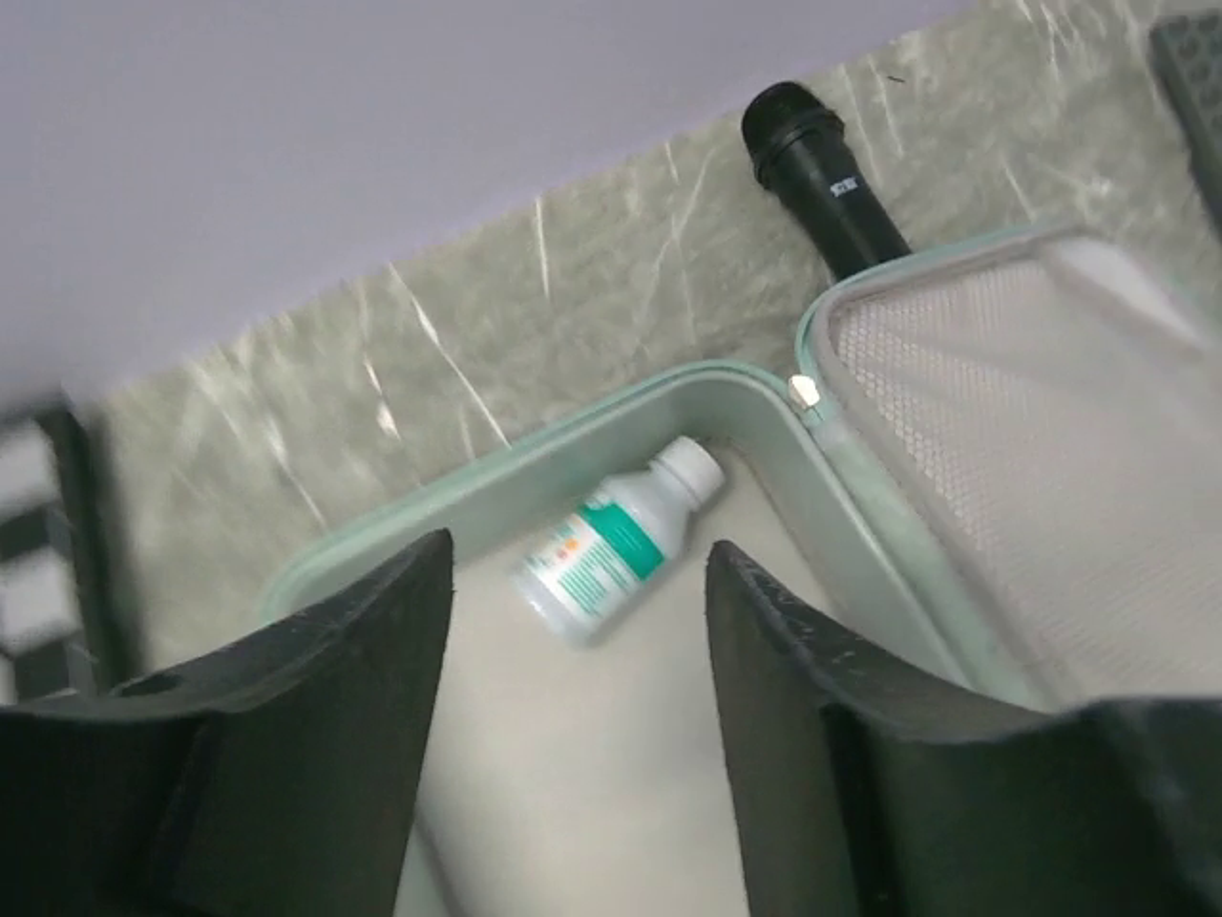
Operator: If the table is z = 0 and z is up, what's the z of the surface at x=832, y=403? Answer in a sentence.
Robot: Its height is 8.7 cm.
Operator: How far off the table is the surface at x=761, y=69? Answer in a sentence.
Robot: Its height is 2.0 cm.
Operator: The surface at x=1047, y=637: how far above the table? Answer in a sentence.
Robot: It's 8.5 cm up.
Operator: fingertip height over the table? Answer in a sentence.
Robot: The tips are 20.2 cm up.
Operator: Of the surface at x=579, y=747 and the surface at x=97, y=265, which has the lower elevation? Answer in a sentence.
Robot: The surface at x=579, y=747 is lower.
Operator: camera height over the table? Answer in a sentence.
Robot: It's 34.7 cm up.
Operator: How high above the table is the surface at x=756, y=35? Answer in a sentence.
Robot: Its height is 4.4 cm.
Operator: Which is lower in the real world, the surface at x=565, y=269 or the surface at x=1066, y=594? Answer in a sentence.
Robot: The surface at x=565, y=269 is lower.
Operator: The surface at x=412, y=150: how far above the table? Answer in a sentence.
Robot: It's 6.4 cm up.
